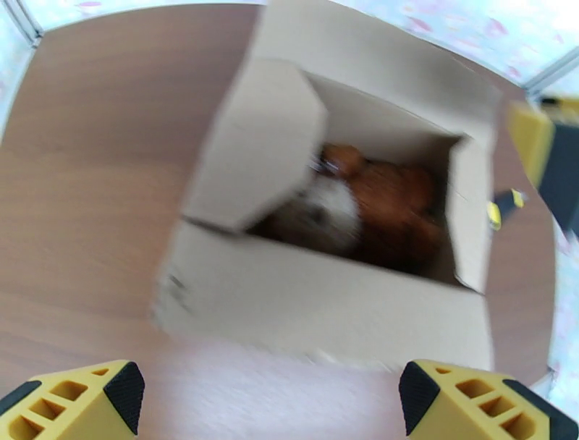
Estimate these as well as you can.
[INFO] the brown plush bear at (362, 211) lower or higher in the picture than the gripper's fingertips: higher
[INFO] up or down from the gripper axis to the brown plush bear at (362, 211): down
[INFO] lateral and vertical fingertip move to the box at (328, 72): right by 1.6 inches; up by 3.7 inches
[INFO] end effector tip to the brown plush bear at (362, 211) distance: 8.4 inches
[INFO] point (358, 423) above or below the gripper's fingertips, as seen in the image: below
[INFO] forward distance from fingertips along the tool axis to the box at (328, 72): 7.0 inches
